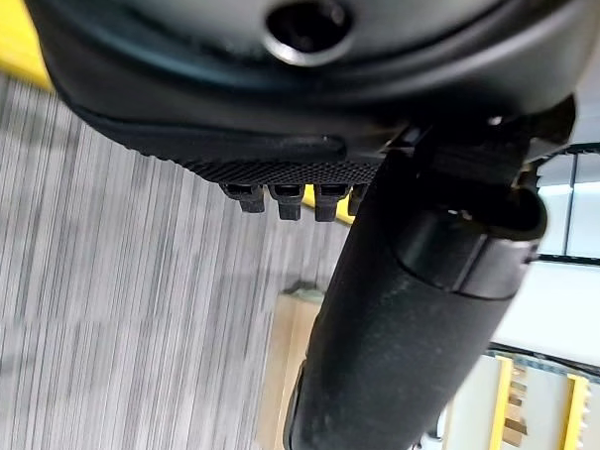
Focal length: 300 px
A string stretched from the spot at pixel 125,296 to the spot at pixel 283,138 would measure 72 centimeters.
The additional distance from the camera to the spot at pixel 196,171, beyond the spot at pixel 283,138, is 4 centimeters.
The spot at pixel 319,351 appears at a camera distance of 8 centimeters.
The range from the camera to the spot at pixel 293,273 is 110 centimeters.
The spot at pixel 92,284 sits 60 centimeters from the camera.
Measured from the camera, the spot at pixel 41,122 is 51 centimeters away.
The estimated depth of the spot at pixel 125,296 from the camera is 66 centimeters.
